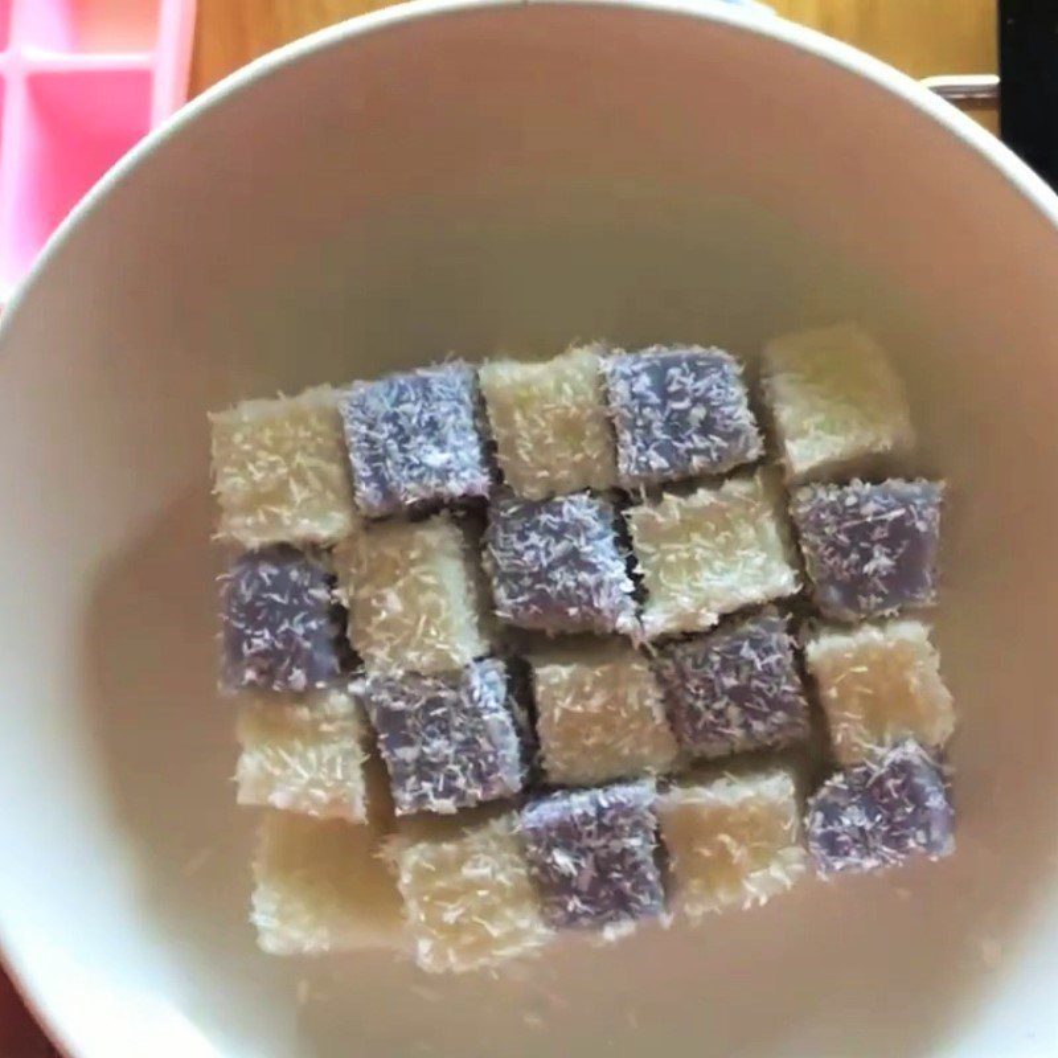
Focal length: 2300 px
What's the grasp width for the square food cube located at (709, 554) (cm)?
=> about 2.6 centimetres
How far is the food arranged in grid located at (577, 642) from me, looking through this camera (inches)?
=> about 16.0 inches
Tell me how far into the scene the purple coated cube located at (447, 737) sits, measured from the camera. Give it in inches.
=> about 15.6 inches
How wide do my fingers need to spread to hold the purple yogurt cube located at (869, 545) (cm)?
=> about 2.4 centimetres
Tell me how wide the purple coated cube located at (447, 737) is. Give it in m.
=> about 0.030 metres
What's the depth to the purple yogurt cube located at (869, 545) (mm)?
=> about 393 millimetres
